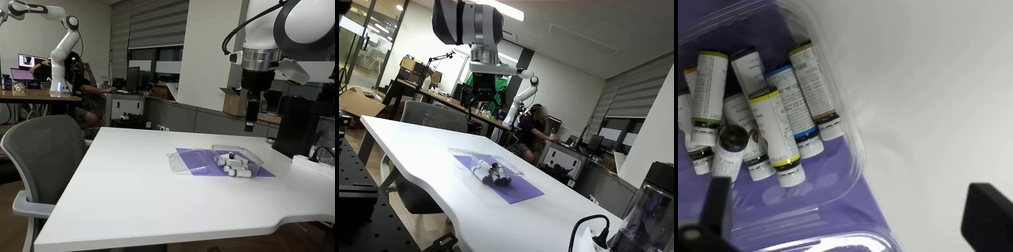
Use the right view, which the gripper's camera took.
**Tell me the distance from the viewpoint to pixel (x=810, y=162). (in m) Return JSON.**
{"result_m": 0.375}

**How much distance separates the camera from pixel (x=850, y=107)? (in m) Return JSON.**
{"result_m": 0.363}

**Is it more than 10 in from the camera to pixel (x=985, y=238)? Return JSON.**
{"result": false}

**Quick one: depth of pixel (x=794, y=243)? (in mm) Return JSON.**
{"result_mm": 400}

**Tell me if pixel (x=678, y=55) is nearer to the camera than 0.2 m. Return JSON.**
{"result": false}

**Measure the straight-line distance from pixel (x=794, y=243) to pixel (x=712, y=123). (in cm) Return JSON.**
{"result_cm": 14.0}

